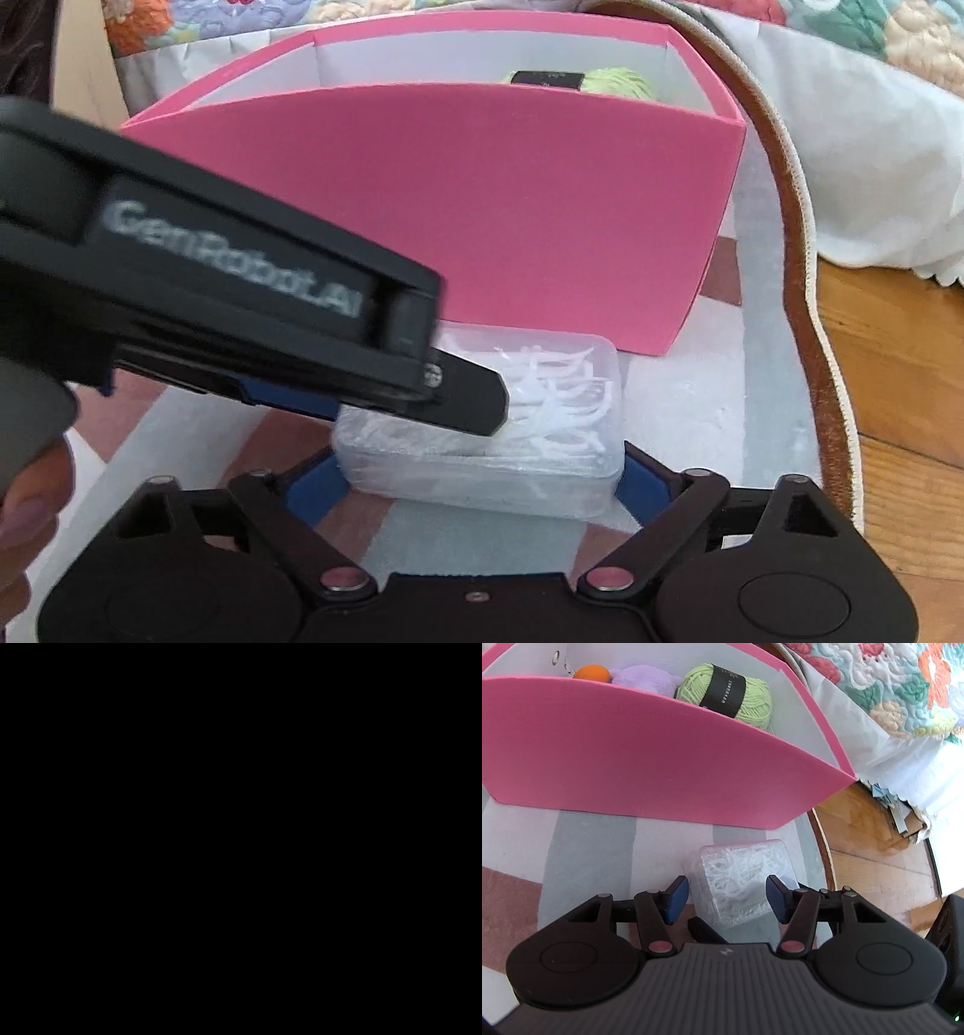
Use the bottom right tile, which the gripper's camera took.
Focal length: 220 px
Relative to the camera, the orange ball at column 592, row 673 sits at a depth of 16.2 centimetres.
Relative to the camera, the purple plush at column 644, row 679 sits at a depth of 19.0 centimetres.
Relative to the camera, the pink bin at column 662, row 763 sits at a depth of 11.5 centimetres.
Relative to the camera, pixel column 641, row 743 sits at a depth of 9.9 centimetres.
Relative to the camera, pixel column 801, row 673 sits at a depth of 24.6 centimetres.
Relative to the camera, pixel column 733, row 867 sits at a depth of 15.5 centimetres.
